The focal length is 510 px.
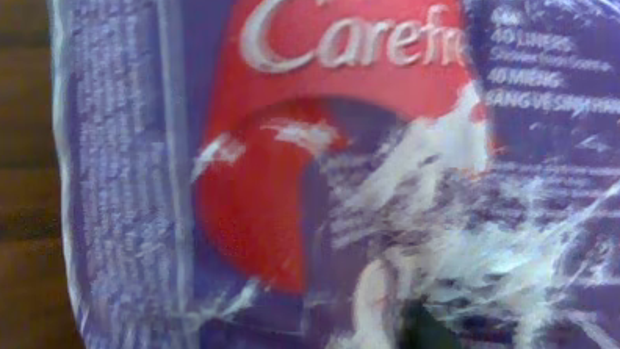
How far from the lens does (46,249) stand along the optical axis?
100mm

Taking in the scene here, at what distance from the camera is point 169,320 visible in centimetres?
6.6

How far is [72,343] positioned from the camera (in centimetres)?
10.2

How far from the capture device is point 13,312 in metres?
0.10

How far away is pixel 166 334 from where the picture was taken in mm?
66

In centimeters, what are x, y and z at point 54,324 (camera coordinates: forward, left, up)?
(10.0, 5.2, -3.1)

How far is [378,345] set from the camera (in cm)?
7.6

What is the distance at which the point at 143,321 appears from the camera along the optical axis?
2.62 inches

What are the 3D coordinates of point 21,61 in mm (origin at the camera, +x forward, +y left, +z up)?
(99, 59, 23)

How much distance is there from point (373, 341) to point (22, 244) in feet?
0.23

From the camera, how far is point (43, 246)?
0.10m

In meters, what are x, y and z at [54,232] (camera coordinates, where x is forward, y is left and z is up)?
(0.101, 0.053, -0.012)

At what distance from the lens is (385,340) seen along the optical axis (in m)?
0.08
